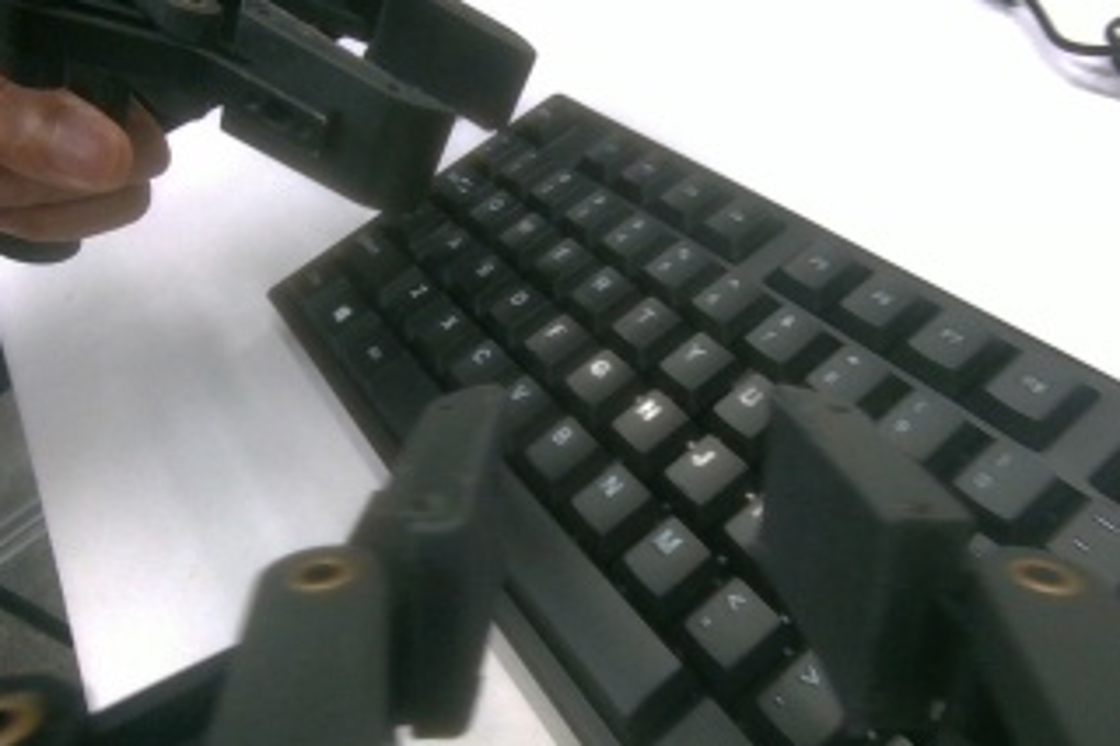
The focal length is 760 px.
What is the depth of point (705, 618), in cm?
14.5
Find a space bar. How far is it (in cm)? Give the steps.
Position in the image: (614, 656)
Endpoints: (539, 632), (604, 579)
Size in the image = sqrt((604 - 539)^2 + (632 - 579)^2) = 84 px
Physical size: about 1.7 cm
Depth = focal length * physical size / size in the image = 760 * 1.7 / 84 = 15.4 cm
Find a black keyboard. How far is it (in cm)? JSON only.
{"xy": [596, 278], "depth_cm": 20.9}
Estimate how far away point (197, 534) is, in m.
0.22
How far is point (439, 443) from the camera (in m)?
0.09
